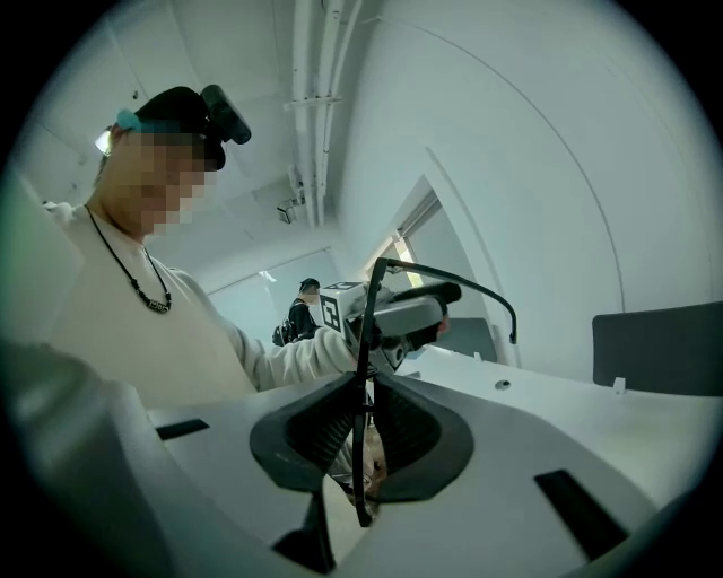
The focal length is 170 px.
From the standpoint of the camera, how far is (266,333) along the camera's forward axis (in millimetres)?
2196

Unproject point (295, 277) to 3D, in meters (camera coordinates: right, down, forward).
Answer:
(-1.008, -0.190, 2.384)

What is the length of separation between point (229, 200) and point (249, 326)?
1.966 metres

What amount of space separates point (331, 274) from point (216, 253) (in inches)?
73.55

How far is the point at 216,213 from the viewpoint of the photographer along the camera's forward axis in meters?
2.113

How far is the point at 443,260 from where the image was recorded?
1.087 metres

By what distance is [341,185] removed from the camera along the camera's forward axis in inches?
75.12

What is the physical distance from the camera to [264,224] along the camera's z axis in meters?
2.316

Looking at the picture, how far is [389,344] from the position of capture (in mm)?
215

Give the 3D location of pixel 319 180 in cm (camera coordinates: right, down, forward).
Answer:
(-50.4, -123.2, 167.6)

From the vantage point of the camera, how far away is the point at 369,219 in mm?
1528

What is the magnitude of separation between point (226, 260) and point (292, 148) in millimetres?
1826

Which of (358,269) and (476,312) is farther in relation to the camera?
(358,269)

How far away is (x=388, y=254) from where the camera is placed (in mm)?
1751

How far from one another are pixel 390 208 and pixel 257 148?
1720 millimetres

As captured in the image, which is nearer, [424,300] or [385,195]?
[424,300]

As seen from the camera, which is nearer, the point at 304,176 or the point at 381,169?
the point at 381,169
